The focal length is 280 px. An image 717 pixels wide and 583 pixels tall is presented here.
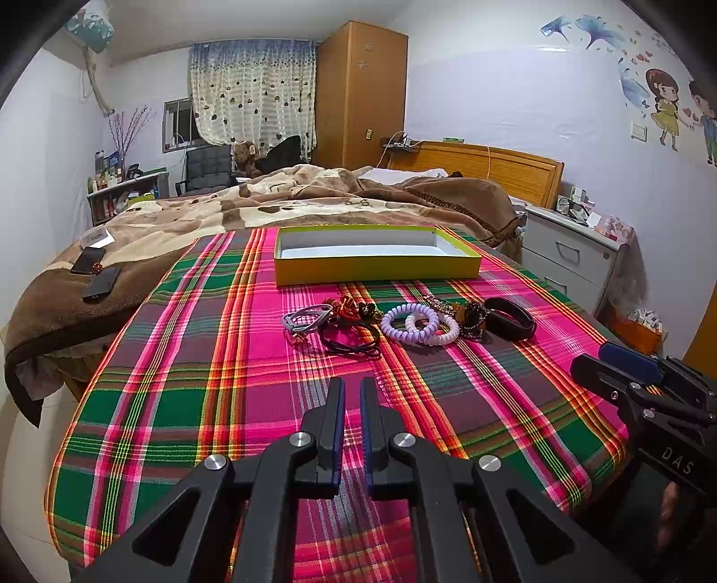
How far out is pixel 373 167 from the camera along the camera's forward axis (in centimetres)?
206.3

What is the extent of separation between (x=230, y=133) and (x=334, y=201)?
1885 millimetres

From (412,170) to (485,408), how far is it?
210.9 centimetres

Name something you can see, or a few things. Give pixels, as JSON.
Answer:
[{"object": "brown blanket", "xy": [269, 201]}, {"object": "black wristband", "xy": [510, 318]}, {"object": "beaded bracelet", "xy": [469, 316]}, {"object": "empty yellow box", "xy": [376, 254]}]

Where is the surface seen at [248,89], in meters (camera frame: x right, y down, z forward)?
(-1.037, -2.160, 1.849)

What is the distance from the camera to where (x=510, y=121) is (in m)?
1.13

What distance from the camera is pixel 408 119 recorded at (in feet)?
6.18

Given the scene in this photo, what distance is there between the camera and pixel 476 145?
4.428 feet

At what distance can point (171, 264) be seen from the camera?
1.691ft

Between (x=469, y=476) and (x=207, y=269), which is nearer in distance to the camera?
(x=469, y=476)

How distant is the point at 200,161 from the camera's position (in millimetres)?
1969

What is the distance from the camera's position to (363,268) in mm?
329

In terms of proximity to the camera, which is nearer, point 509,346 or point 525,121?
point 509,346

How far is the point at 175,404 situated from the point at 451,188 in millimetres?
1186

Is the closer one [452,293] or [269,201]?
[452,293]

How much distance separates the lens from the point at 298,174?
1.42 meters

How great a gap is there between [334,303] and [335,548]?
200mm

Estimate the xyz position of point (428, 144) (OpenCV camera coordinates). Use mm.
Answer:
(537, -1248, 1708)
